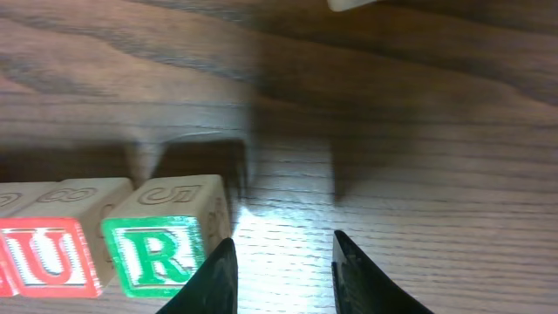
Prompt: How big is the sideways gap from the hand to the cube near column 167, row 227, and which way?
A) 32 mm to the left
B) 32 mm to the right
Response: A

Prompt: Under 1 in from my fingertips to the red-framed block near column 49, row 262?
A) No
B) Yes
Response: A

